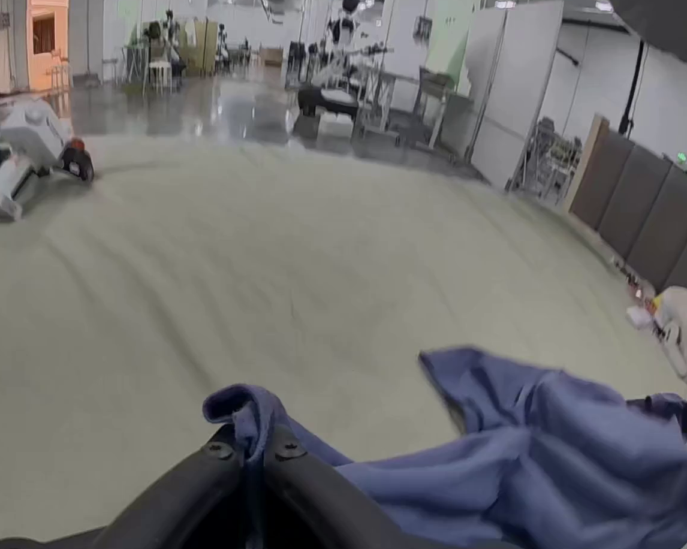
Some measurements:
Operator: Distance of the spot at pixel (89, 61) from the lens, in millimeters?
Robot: The camera is 4030mm from the spot at pixel (89, 61).
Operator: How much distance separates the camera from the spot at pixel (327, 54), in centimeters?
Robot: Looks like 347.3cm.
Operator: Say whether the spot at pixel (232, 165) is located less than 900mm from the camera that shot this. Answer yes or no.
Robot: yes
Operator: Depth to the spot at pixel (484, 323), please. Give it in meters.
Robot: Looks like 0.458m.
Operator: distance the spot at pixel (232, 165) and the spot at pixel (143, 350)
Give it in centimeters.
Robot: Close to 53.4cm.
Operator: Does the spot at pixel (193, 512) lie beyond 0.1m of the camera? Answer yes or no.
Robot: no
